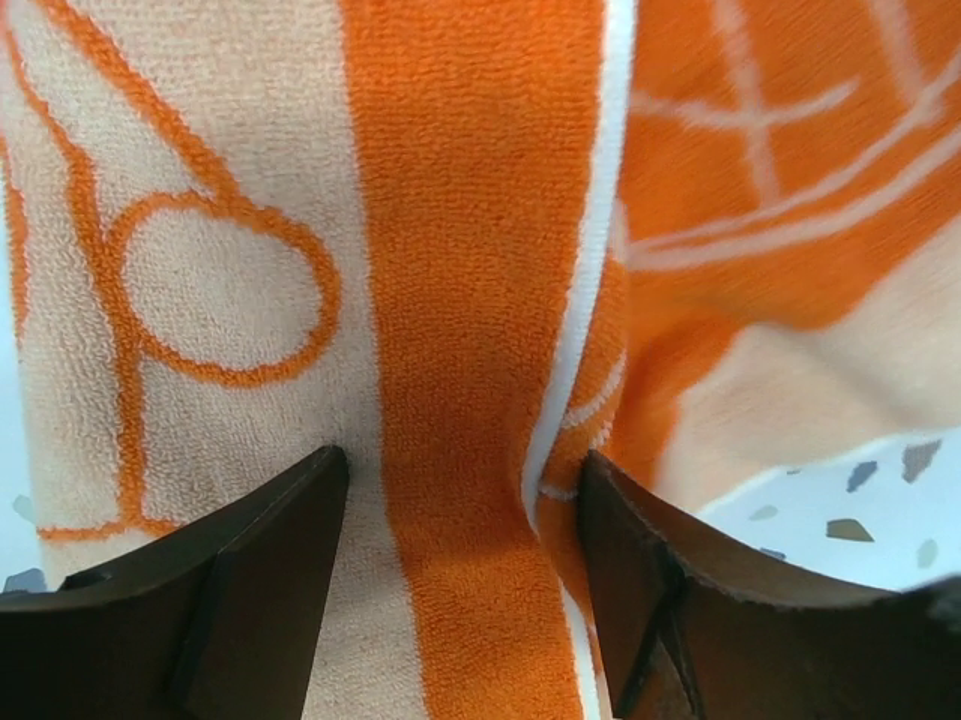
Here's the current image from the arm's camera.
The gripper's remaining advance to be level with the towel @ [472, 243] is 0.018 meters.
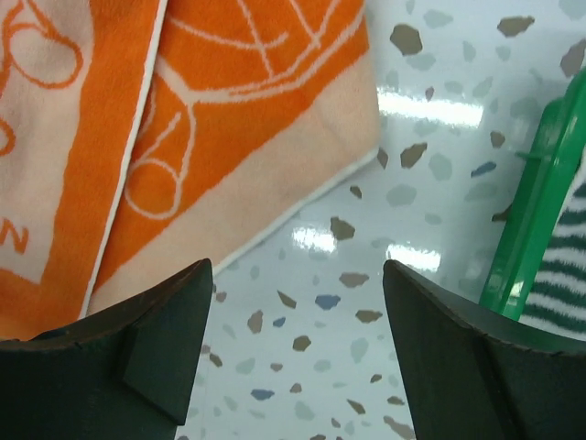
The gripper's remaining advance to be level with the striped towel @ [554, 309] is 0.019 meters.
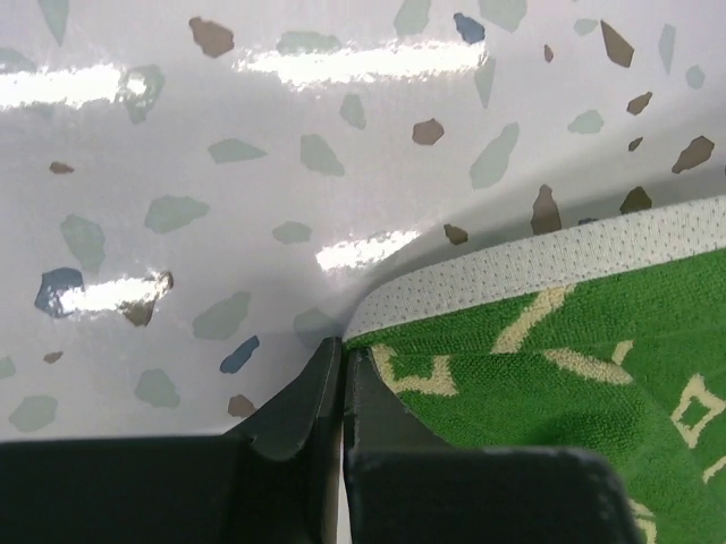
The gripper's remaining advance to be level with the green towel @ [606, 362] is 0.005 meters.
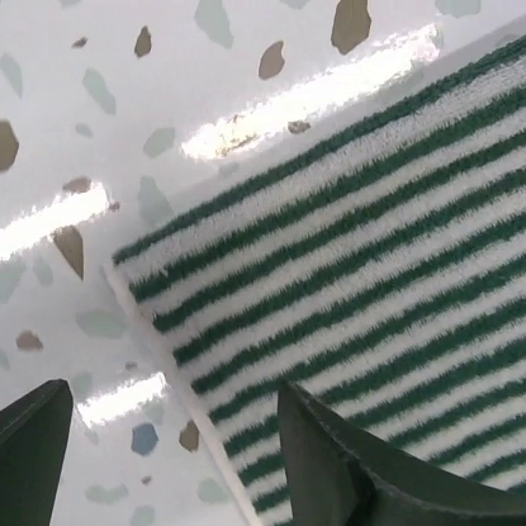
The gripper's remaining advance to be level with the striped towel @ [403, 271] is 0.065 meters.
